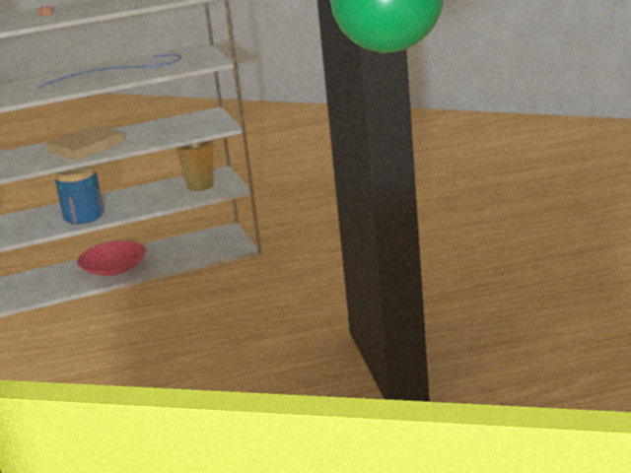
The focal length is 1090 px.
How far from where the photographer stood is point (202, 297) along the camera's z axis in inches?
88.66

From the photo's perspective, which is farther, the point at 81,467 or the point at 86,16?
the point at 86,16

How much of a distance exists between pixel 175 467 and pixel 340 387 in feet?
4.87

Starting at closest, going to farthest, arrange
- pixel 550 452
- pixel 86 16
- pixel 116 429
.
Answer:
pixel 550 452 → pixel 116 429 → pixel 86 16

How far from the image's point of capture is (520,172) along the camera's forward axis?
2.69 metres

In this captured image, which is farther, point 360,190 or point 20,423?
point 360,190

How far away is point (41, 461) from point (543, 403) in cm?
144.7

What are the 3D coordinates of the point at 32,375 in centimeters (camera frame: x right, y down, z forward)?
(-52.6, 25.9, 202.9)

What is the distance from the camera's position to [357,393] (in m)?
1.87

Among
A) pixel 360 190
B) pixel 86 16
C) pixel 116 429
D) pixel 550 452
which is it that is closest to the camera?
pixel 550 452

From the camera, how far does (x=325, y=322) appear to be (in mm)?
2102

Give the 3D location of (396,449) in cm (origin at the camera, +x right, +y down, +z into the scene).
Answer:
(2.9, 7.6, 39.0)

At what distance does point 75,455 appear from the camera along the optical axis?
428mm

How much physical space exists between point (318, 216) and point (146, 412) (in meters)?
2.17

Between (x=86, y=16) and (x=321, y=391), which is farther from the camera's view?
(x=86, y=16)

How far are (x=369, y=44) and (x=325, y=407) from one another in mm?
211

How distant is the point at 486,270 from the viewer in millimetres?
2235

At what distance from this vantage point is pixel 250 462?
408mm

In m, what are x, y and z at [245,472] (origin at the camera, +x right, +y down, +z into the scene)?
(-0.027, 0.089, 0.411)

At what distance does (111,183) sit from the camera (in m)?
2.90

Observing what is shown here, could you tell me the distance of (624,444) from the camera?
36.6 cm

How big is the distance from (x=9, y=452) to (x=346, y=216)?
1452 mm

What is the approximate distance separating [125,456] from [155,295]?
187.9cm
